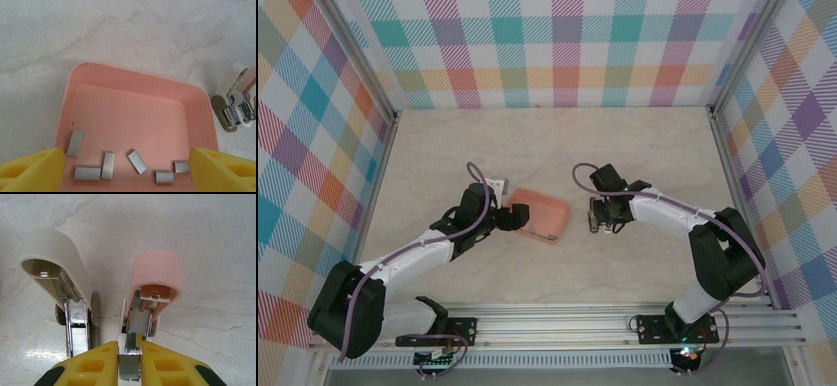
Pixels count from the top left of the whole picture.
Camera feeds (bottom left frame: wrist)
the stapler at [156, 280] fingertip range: 0.052 metres
